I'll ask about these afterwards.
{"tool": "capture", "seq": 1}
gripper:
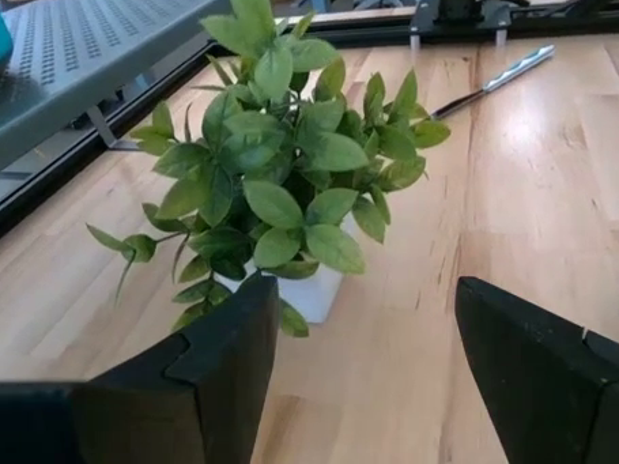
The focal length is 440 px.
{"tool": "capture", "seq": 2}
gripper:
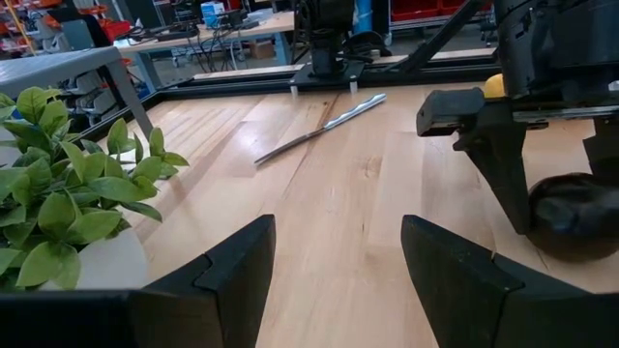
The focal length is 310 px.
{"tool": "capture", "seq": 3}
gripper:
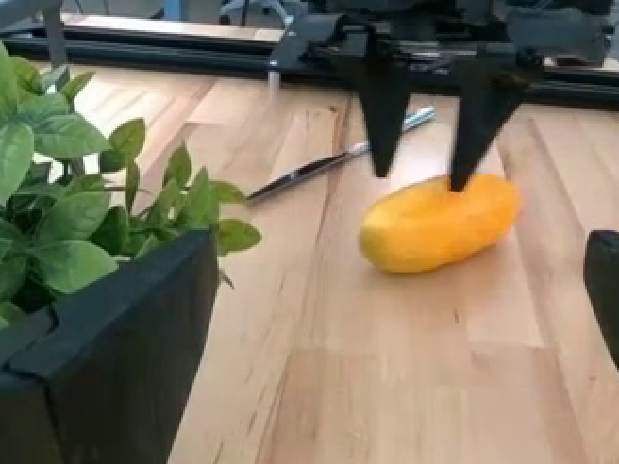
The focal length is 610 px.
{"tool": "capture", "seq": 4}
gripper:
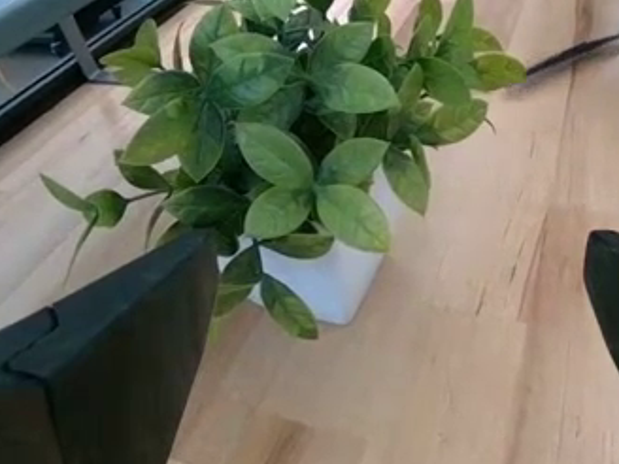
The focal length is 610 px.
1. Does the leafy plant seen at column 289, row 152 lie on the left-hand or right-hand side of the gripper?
left
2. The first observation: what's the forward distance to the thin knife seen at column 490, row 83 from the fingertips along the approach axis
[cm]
38.1 cm
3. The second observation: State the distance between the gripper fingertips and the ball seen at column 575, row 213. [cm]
17.2 cm
